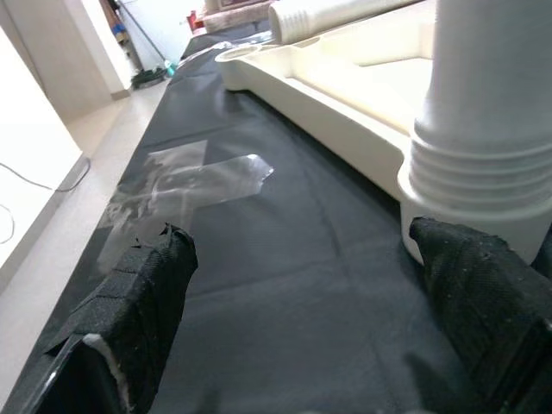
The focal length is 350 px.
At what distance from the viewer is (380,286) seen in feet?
0.499

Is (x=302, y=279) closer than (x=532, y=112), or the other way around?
(x=532, y=112)

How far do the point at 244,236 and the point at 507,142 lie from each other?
0.427 feet

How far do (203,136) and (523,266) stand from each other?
274mm

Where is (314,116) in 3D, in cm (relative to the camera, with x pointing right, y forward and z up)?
(2.9, 24.5, 6.5)

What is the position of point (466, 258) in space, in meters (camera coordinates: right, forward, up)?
(0.044, 0.078, -0.012)

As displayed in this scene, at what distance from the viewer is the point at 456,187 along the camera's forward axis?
0.121 m

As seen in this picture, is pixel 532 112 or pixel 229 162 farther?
pixel 229 162

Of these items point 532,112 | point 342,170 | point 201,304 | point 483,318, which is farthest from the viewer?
point 342,170

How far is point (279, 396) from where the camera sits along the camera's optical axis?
0.409 feet

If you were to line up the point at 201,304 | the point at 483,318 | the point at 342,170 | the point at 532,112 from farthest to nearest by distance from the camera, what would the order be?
1. the point at 342,170
2. the point at 201,304
3. the point at 532,112
4. the point at 483,318

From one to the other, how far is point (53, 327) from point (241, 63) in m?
0.289

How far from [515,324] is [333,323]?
0.087 metres

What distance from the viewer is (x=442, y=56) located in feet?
0.359

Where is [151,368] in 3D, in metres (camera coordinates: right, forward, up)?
(-0.026, 0.075, -0.035)

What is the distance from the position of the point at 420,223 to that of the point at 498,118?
42 mm

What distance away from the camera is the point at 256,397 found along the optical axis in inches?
4.95

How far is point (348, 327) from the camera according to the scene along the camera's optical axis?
0.140 m

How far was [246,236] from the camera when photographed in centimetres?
19.3

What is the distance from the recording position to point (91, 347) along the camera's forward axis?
0.059m

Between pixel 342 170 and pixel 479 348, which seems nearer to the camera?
pixel 479 348

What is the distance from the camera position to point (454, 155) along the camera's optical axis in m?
0.117

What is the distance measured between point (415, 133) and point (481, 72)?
34mm
